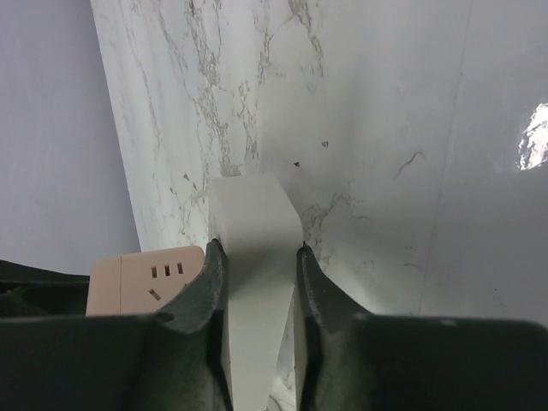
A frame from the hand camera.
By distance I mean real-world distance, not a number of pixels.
<question>Quick check: how far is the spot at pixel x=339, y=195 from the spot at pixel x=473, y=134? Reply in plain English.</question>
<answer>About 5.9 cm apart.</answer>
<question>Determine the additional camera distance of the spot at pixel x=376, y=177 over the spot at pixel x=473, y=134. Reply in plain English.</question>
<answer>Estimated 3.2 cm.</answer>
<question>Need depth of the spot at pixel x=202, y=315 from the camera. Reply in plain English.</question>
<answer>Depth: 7.6 cm.</answer>
